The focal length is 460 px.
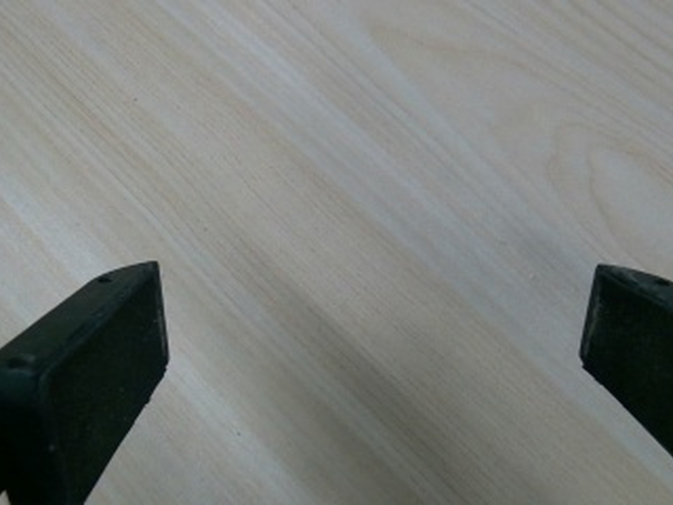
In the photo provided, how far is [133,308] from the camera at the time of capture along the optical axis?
79 mm

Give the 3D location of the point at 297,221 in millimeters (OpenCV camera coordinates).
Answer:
(-13, -10, 149)

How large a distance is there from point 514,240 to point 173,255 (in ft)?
0.360

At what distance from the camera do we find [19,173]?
0.152 m

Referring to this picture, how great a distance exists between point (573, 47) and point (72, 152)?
0.179m

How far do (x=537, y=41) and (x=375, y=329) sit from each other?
0.118 m

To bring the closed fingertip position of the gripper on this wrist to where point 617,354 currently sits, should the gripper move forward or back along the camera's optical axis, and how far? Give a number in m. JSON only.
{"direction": "back", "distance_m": 0.024}

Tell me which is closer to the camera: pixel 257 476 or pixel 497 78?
pixel 257 476

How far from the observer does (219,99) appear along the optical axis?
0.519ft

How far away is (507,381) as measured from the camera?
0.138 m

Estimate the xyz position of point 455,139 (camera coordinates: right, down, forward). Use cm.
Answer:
(4.0, -3.8, 15.5)

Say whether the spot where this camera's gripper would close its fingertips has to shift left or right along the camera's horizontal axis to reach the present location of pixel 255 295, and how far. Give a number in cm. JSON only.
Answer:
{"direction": "left", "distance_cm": 3.3}

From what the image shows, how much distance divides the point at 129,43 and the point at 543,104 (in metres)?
0.148

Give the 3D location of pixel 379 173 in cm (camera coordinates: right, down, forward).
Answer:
(1.4, -2.6, 15.2)

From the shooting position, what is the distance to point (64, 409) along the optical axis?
6.1 centimetres

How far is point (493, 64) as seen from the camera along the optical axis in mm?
161

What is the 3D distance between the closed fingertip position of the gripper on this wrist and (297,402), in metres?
0.048

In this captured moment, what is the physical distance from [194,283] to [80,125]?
70 millimetres

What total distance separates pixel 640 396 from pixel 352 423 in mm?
77

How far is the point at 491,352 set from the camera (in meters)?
0.140

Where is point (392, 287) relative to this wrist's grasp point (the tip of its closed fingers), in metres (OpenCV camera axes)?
(0.010, 0.002, 0.032)

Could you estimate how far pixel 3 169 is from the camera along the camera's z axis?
152mm

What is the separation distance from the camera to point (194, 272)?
14.5 cm

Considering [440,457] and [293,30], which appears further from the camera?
[293,30]

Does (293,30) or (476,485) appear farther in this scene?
(293,30)
